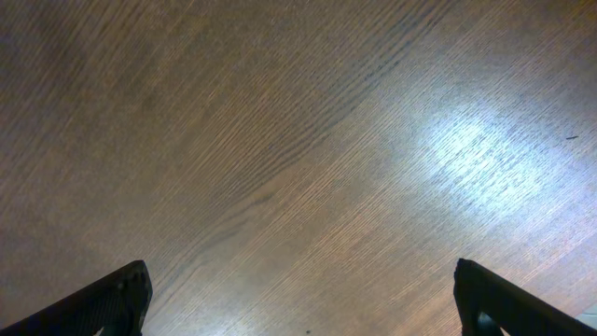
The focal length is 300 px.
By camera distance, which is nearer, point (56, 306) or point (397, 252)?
point (56, 306)

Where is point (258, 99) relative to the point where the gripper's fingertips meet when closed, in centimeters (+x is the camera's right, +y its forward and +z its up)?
(-3.0, 15.6, 9.1)

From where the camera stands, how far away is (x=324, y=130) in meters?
0.263

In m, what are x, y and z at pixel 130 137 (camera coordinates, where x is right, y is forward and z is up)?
(-0.141, 0.256, 0.025)

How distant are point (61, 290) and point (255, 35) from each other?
317 mm

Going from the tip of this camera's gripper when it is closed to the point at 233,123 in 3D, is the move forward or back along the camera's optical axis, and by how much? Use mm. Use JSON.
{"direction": "forward", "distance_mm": 162}

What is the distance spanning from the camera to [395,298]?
0.330 meters

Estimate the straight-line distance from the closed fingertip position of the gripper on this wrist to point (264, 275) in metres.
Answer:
0.232

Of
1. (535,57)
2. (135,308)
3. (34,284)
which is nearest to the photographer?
(135,308)

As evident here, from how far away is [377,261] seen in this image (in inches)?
12.31

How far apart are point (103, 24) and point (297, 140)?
6.84 inches

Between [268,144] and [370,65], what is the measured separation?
0.107 m

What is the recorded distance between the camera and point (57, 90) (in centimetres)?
24.1

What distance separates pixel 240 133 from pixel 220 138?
1.8 cm

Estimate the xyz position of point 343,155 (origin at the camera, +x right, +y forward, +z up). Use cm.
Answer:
(4.3, 27.2, 1.0)

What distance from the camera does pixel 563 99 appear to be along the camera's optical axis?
0.265 m

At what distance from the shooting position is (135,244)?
29.1 cm

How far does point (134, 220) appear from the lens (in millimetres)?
283

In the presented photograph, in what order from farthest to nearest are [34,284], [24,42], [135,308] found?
1. [34,284]
2. [24,42]
3. [135,308]

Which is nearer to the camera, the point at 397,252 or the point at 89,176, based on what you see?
the point at 89,176

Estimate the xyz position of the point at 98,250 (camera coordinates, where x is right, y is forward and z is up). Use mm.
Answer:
(-192, 292, -82)

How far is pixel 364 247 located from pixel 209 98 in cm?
20.5

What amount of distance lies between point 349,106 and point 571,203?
25.1 centimetres

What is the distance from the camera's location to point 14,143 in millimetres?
253

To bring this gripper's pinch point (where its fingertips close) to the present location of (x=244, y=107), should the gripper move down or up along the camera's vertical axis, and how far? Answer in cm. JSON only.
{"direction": "up", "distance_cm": 8.4}

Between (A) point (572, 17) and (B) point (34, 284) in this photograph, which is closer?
(A) point (572, 17)

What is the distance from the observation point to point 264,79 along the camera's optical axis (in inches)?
9.69
